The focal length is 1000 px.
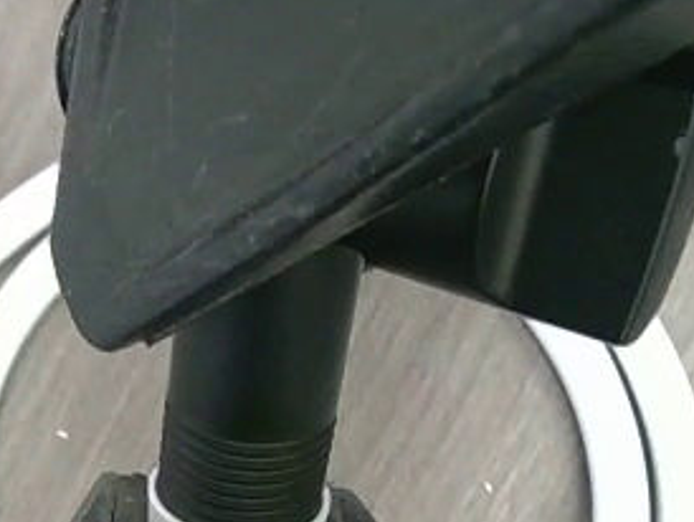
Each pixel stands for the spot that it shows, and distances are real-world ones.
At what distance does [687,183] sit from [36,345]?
0.736 ft

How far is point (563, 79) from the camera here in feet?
0.223

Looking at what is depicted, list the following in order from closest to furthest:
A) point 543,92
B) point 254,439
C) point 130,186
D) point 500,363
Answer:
point 543,92, point 130,186, point 254,439, point 500,363

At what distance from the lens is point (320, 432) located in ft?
0.386

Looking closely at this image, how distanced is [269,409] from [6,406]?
0.201m

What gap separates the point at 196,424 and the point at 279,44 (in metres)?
0.050

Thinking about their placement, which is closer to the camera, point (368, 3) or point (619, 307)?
point (368, 3)

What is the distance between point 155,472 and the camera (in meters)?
0.118

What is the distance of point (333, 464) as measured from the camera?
27.6cm

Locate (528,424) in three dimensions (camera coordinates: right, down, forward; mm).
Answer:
(49, 45, 272)

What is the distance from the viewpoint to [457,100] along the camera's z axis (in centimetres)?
6.9

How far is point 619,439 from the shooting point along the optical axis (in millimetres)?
257

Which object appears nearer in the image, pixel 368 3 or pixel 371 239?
pixel 368 3

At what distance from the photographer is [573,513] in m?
0.268

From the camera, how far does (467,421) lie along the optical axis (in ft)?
0.899

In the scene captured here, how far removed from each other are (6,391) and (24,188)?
0.060 metres

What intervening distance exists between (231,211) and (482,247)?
37 mm

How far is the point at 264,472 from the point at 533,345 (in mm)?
173

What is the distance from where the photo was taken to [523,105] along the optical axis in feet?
0.230

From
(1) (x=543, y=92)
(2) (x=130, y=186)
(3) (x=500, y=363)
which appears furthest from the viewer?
(3) (x=500, y=363)

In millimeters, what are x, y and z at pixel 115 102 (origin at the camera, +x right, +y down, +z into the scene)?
(-21, -14, 92)

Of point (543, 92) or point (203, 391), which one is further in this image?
point (203, 391)

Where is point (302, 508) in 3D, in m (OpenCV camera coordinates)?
(-0.005, 0.030, 0.117)
